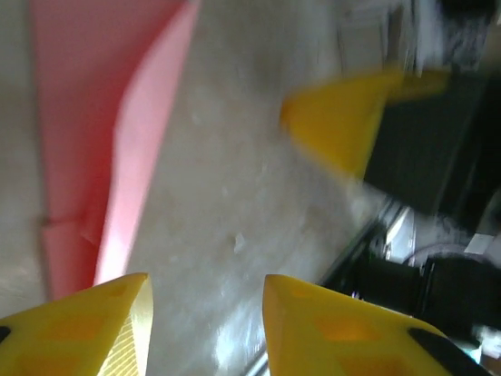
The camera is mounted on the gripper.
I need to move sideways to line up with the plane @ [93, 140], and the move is 5.1 cm left.
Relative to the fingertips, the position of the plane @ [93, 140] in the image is higher.
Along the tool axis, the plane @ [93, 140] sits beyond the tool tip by 7.6 cm.
